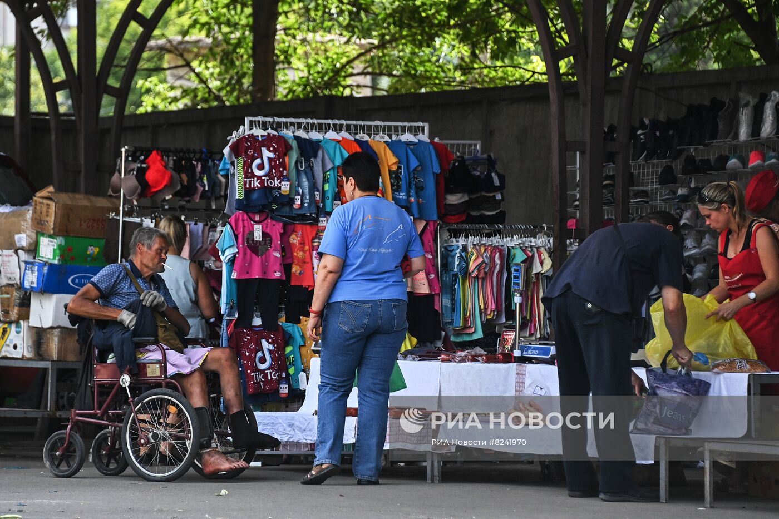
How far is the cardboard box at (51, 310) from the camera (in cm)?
1770.3
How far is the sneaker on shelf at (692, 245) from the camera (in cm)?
2214.1
